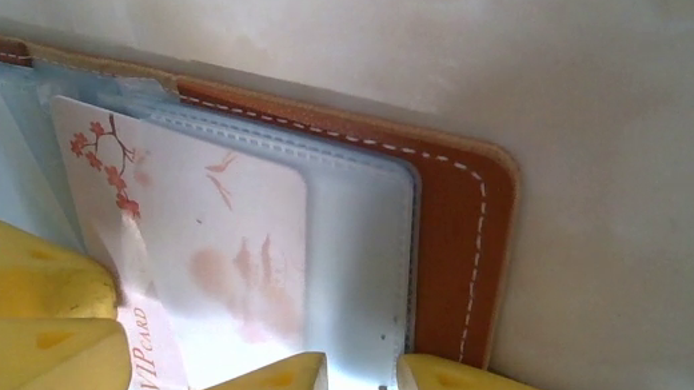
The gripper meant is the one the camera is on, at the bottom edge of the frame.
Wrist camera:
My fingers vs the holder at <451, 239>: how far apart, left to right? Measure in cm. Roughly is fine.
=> 1 cm right.
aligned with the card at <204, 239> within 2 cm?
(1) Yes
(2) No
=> (2)
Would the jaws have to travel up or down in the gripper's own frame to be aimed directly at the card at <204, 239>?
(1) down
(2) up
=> (2)
